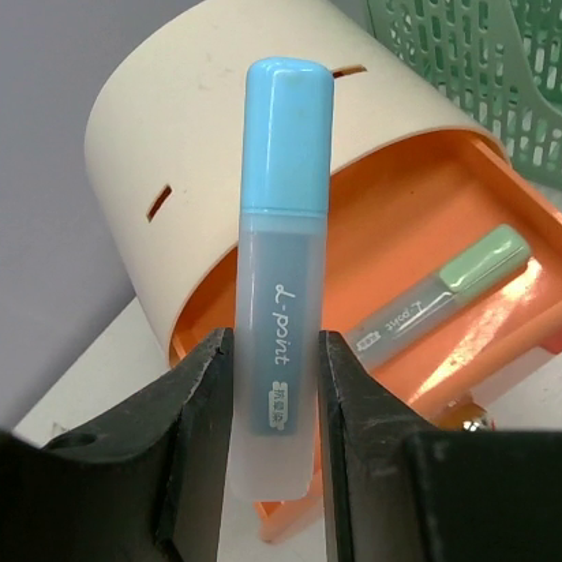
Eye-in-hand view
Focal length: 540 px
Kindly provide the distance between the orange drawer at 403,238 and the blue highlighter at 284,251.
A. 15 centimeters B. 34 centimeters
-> A
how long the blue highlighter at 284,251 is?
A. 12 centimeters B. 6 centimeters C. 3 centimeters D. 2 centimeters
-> A
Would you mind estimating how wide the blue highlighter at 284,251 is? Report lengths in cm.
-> 2 centimeters
